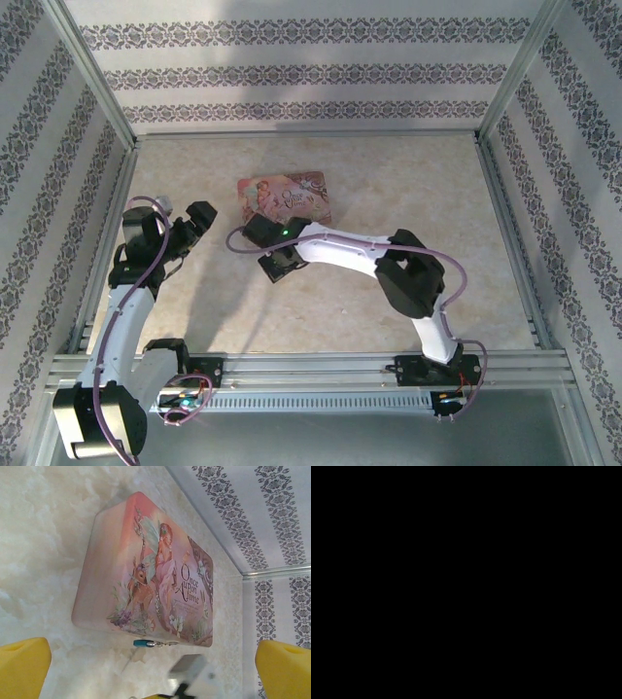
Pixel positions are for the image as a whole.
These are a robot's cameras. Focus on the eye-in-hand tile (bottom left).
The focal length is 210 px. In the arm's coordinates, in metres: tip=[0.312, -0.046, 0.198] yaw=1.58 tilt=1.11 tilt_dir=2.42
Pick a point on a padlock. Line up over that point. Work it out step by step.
Padlock: at (144, 643)
Where the gripper would land: (0, 638)
Gap right in the image ≈ 0.184 m
Gap up in the image ≈ -0.010 m
Image right, in the arm's axes = (cos(yaw), sin(yaw)) = (cos(1.58), sin(1.58)) = (-0.009, 1.000)
Image up, in the arm's axes = (-sin(yaw), cos(yaw)) = (-1.000, -0.009)
Move = gap right × image right + gap up × image up = 0.184 × (-0.009, 1.000) + (-0.010) × (-1.000, -0.009) = (0.008, 0.184) m
Goal = tip + move = (0.312, -0.046) + (0.008, 0.184) = (0.320, 0.138) m
Distance to move = √(0.008² + 0.184²) = 0.184 m
Lined up to begin with (within 0.02 m)? 0.184 ≥ 0.02, so no
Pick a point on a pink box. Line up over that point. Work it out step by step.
Pink box: at (150, 573)
Where the gripper would land: (0, 638)
Gap right in the image ≈ 0.121 m
Gap up in the image ≈ 0.080 m
Image right, in the arm's axes = (cos(yaw), sin(yaw)) = (cos(1.58), sin(1.58)) = (-0.009, 1.000)
Image up, in the arm's axes = (-sin(yaw), cos(yaw)) = (-1.000, -0.009)
Move = gap right × image right + gap up × image up = 0.121 × (-0.009, 1.000) + 0.080 × (-1.000, -0.009) = (-0.081, 0.120) m
Goal = tip + move = (0.312, -0.046) + (-0.081, 0.120) = (0.231, 0.074) m
Distance to move = √((-0.081)² + 0.120²) = 0.145 m
Lined up to begin with (within 0.02 m)? 0.145 ≥ 0.02, so no
